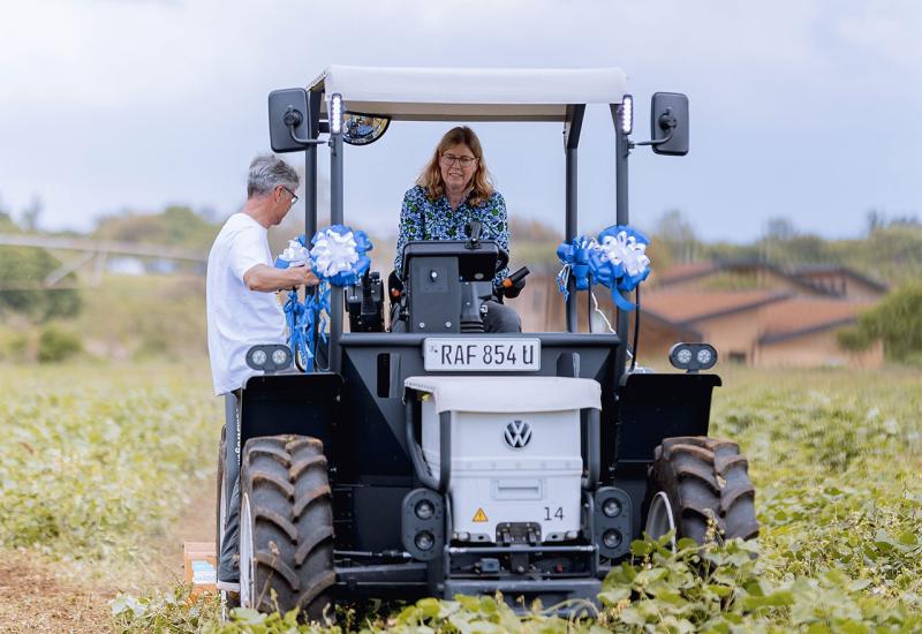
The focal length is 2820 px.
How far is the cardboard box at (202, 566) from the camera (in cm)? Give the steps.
Edges: (198, 541), (199, 596)
True size ≈ 29.7 cm
Size in pixels = √((199 - 198)² + (596 - 541)²) = 55 px
Distance = focal length × true size / size in pixels = 2820 × 29.7 / 55 = 1522.8 cm
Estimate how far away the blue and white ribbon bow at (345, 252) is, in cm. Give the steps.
Edges: (309, 248), (372, 248)
True size ≈ 27.7 cm
Size in pixels = 372 - 309 = 63 px
Distance = focal length × true size / size in pixels = 2820 × 27.7 / 63 = 1239.9 cm
